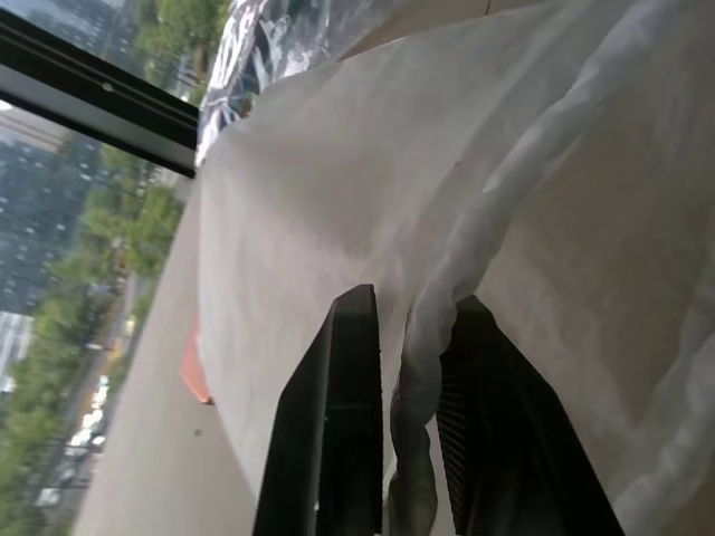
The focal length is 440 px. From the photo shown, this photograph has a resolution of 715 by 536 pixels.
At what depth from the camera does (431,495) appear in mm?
70

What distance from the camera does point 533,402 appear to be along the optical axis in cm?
6.1

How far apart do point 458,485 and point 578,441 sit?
1.9cm

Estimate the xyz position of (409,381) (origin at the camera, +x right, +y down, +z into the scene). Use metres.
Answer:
(0.008, 0.017, 0.070)

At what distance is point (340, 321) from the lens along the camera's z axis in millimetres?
71

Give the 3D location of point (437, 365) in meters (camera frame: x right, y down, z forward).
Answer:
(0.012, 0.015, 0.068)

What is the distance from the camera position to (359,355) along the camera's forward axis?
65 mm

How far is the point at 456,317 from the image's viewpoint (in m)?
0.07

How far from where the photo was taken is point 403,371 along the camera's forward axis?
0.07 meters

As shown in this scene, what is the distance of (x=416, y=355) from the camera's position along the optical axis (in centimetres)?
7.0

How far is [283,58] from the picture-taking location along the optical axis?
31.0 centimetres

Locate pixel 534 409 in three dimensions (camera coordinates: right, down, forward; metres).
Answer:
(0.024, 0.019, 0.061)

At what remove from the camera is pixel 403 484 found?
69mm
